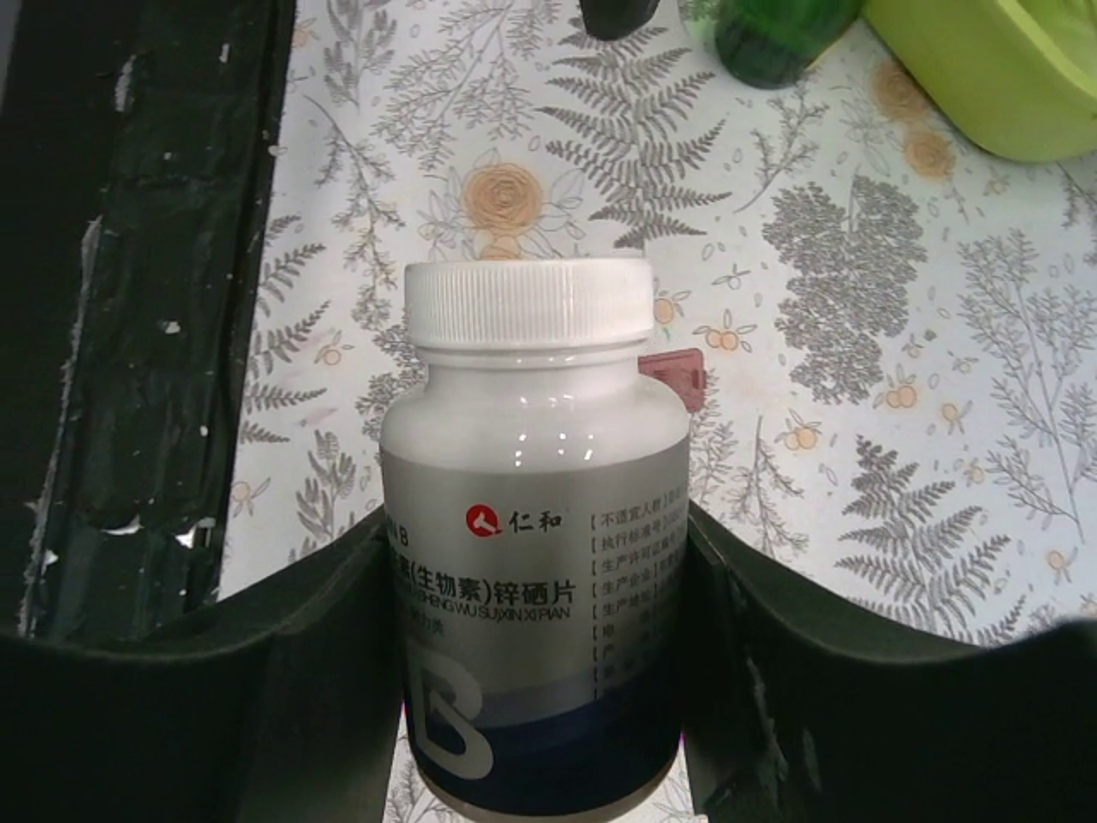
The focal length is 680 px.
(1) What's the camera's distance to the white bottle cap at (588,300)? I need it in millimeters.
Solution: Somewhere near 92 mm.
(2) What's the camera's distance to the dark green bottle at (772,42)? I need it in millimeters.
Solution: Somewhere near 339 mm.
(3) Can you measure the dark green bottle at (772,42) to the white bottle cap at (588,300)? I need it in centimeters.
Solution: Around 32.2 cm, point to point.
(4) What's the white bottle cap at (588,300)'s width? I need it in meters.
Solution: 0.012 m or so.
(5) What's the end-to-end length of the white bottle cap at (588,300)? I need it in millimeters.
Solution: My estimate is 36 mm.
